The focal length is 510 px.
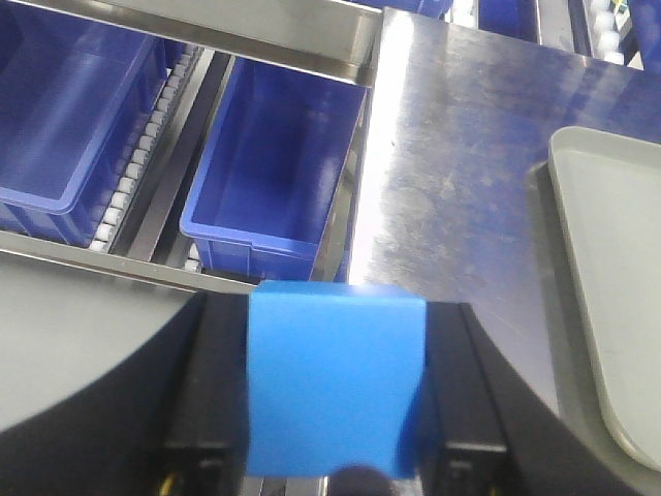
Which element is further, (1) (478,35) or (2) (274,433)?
(1) (478,35)

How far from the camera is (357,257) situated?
29.9 centimetres

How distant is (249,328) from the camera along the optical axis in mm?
96

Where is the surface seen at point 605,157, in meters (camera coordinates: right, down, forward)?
(0.213, -0.050, 0.388)

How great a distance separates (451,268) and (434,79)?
0.616 feet

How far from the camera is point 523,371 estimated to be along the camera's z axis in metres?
0.273

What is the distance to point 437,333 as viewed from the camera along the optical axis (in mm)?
105

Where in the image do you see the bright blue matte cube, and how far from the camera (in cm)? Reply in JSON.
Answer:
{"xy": [335, 376], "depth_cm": 9.7}

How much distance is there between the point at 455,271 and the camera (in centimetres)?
30.5

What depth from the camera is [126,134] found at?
954 mm

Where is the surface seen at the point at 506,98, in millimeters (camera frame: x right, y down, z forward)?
(152, -103, 423)

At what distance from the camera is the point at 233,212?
0.943 meters

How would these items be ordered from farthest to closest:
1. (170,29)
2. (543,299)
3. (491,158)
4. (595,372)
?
(170,29), (491,158), (543,299), (595,372)

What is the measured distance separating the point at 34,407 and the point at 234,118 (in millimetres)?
645

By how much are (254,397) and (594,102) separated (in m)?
0.446

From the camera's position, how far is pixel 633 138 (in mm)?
381

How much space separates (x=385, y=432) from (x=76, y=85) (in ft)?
3.787

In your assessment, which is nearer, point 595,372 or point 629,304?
point 595,372
